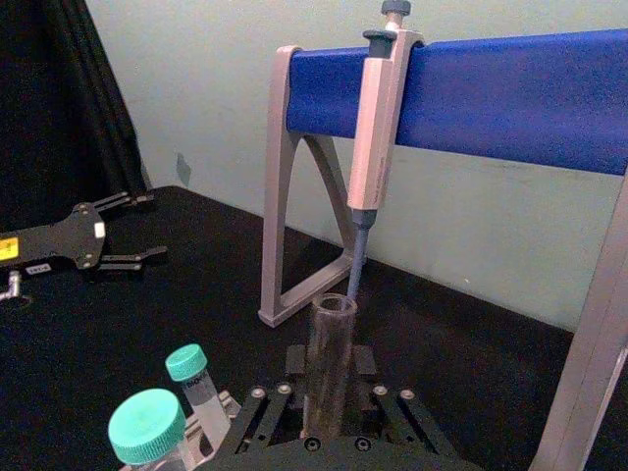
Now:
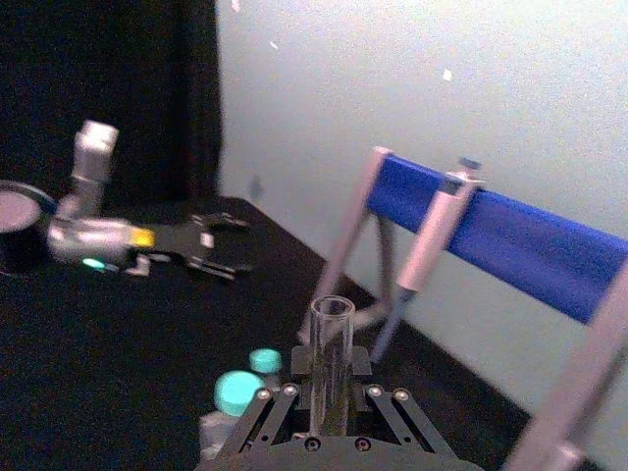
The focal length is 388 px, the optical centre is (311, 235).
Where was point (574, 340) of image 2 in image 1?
[585, 220]
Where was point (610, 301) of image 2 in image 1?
out of view
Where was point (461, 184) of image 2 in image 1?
[391, 39]
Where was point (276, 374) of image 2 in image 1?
[203, 380]
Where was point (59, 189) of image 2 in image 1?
out of view
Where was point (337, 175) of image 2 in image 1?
[258, 119]
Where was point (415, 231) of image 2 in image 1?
[353, 135]
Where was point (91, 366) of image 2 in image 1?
out of view
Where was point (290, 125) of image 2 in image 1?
[192, 79]
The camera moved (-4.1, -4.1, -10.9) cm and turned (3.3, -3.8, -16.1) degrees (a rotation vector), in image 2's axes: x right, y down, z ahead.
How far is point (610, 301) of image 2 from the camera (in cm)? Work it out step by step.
Match in image 1: out of view, so can't triangulate
Estimated depth ≈ 27.3 cm
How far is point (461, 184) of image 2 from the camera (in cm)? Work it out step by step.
Match in image 1: (391, 39)
Lens distortion: small
Without the rotation = (391, 39) rotated by (-3.3, 3.8, 16.1) degrees = (464, 95)
Shift in y = 95 - 184 = -89 px
Pixels from centre = 95 - 235 = -140 px
Depth = (focal length · move down - pixels from centre · move ahead) / shift = (388 · (-4.1) - (-140) · (-10.9)) / (-89) = (-1590.8 - 1526) / (-89) = -3116.8 / (-89) = 35.0 cm
